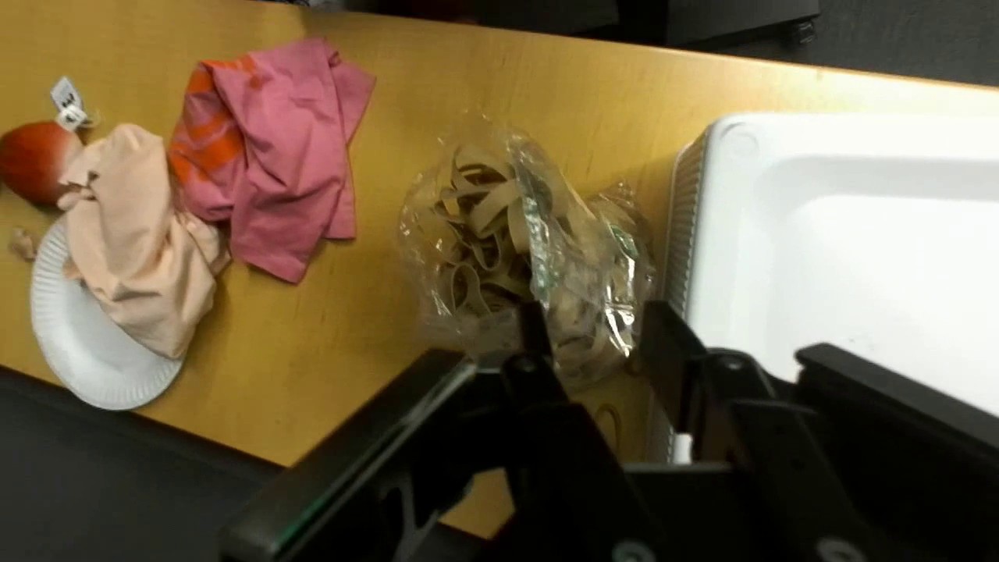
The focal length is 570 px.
**Question:** Is the paper plate or the peach cloth located at (143, 241) the nearer one? Reply in plain English.
**Answer:** Between the paper plate and the peach cloth located at (143, 241), the one that comes first in depth is the peach cloth.

**Question:** Is the pink cloth located at (296, 155) small enough across to fit a 9.7 cm opening?
**Answer:** nope

**Question:** How far does the camera sit from the pink cloth located at (296, 155)? I need it in centimetres. Reply in plain English.
**Answer:** The distance between the lens and the pink cloth located at (296, 155) is 51.8 cm.

